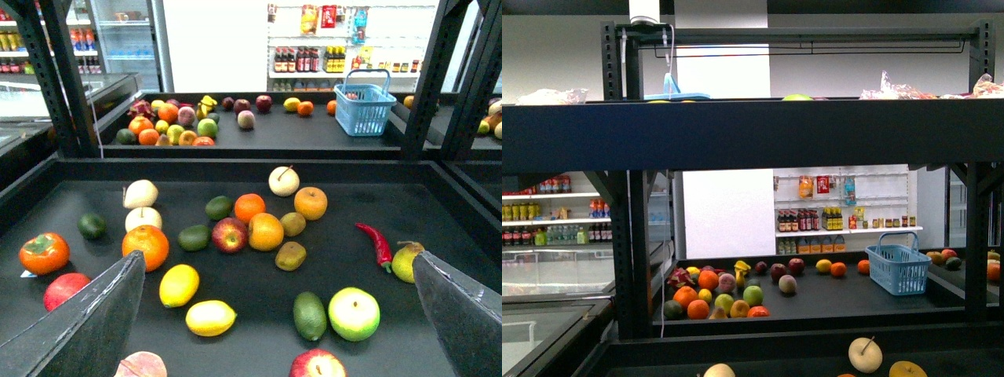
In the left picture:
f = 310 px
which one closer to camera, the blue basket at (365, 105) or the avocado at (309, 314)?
the avocado
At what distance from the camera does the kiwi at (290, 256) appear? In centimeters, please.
65.9 cm
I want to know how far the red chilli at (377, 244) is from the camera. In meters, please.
0.718 m
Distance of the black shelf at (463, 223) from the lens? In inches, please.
31.4 in
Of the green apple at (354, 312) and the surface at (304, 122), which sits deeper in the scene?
the surface at (304, 122)
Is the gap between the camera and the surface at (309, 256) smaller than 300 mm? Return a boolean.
false
